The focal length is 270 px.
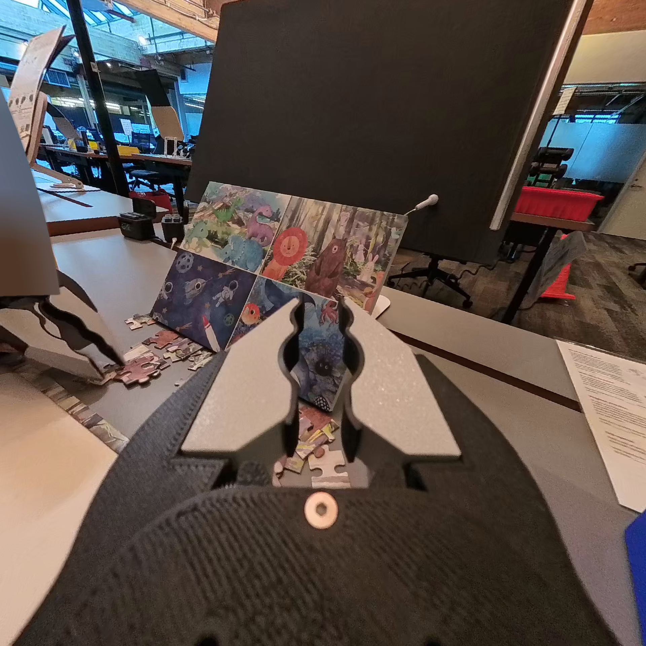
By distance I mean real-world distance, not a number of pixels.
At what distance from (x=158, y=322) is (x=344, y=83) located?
399mm

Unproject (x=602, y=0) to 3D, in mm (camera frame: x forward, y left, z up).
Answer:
(3645, -3758, 4333)

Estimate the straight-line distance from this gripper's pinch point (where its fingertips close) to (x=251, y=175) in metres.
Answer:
0.33

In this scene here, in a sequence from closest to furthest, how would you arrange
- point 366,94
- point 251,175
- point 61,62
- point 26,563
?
point 26,563 < point 366,94 < point 251,175 < point 61,62

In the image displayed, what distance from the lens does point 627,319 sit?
7.203 feet

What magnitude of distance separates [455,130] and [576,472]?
354 millimetres

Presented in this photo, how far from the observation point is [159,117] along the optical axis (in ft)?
7.74

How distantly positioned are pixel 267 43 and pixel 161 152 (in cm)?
332.1

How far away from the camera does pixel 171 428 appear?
0.224ft

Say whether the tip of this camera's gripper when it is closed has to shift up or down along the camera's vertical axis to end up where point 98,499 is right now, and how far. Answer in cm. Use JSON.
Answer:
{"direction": "down", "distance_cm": 5.0}

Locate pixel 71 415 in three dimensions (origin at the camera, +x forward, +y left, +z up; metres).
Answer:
(0.254, 0.235, -0.087)

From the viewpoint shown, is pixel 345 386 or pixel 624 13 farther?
pixel 624 13

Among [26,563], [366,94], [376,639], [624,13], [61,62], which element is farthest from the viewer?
[61,62]

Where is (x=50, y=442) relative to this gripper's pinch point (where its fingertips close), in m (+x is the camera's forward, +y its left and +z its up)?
(0.078, 0.232, -0.117)

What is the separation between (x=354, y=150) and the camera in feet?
1.08

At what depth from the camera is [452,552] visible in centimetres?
4.5

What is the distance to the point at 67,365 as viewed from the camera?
26.4 cm

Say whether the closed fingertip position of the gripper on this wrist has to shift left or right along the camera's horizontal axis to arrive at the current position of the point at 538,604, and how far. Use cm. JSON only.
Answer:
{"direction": "right", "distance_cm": 3.2}

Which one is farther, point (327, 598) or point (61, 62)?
point (61, 62)

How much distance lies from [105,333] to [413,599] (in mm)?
364

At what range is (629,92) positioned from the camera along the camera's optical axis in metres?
4.26

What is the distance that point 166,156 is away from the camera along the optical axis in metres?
2.47

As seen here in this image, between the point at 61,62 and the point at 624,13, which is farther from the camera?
the point at 61,62

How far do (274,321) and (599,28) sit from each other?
6802mm

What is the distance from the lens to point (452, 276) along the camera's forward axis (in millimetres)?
2343

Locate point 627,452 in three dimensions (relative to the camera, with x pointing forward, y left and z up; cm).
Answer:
(27.0, -30.3, -12.9)

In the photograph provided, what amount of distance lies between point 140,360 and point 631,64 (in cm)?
713.4
